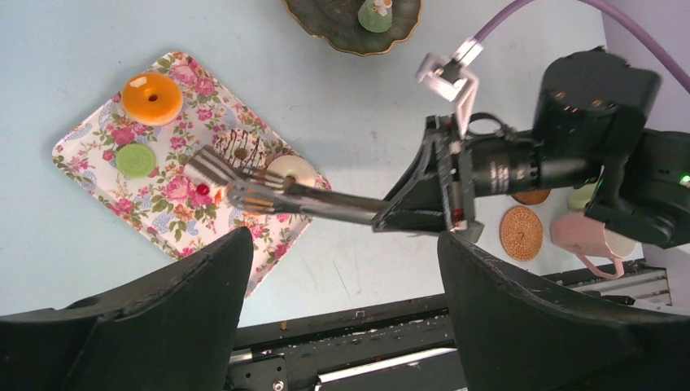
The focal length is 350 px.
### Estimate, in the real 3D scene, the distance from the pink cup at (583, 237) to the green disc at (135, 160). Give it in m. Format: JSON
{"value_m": 0.702}

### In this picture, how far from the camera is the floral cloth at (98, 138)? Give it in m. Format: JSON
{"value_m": 0.436}

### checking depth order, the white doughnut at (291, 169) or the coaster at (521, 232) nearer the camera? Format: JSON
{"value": "white doughnut"}

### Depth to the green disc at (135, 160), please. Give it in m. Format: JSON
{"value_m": 0.443}

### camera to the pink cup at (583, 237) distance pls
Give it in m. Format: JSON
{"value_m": 0.595}

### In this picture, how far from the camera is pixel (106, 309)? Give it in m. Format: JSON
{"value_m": 0.068}

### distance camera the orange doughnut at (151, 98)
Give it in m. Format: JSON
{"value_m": 0.435}

